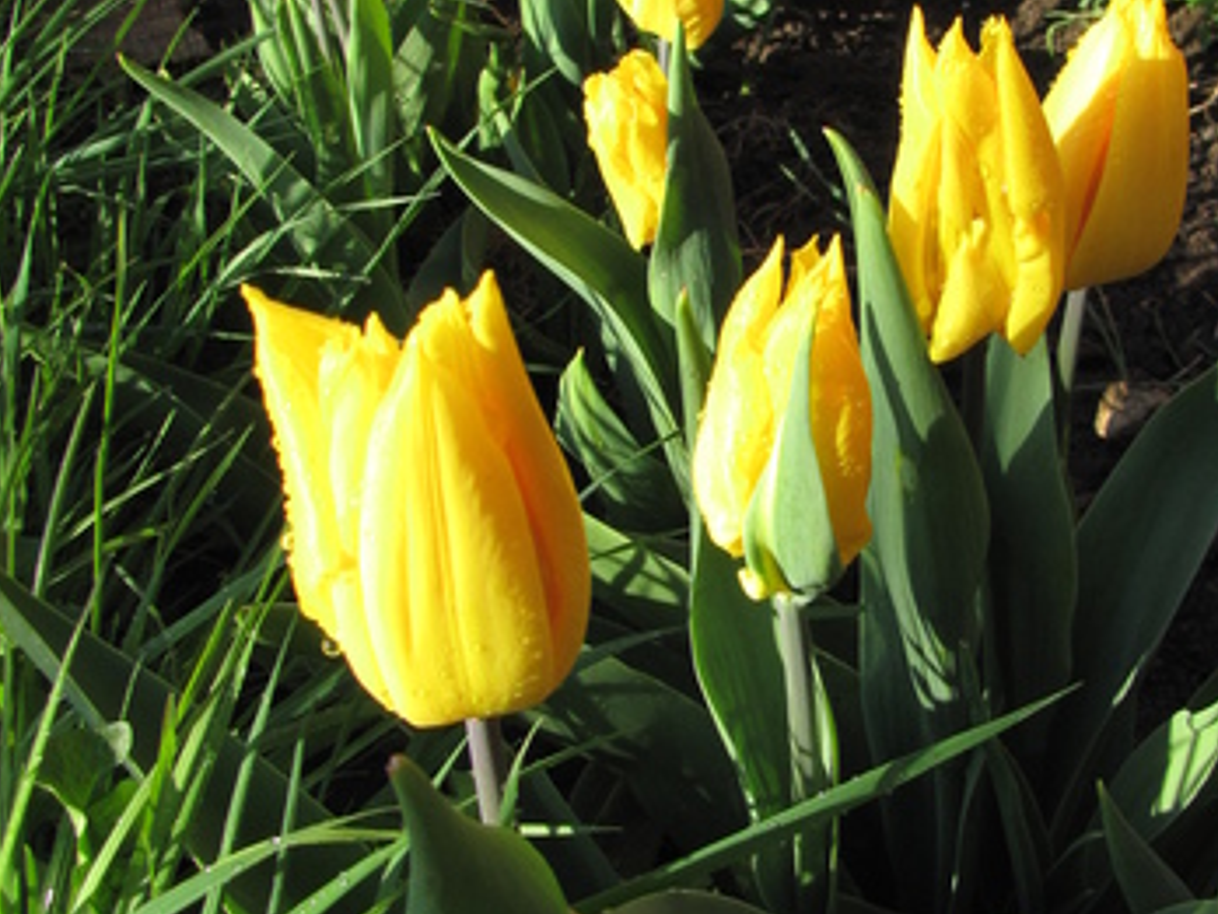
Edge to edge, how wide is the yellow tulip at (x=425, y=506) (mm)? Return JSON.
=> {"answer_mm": 44}
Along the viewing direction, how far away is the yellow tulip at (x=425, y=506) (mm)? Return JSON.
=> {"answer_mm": 368}
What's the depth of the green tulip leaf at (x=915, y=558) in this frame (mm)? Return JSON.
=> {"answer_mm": 468}
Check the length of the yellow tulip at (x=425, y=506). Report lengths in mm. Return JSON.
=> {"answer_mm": 64}
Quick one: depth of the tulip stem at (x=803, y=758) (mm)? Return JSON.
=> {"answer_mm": 454}
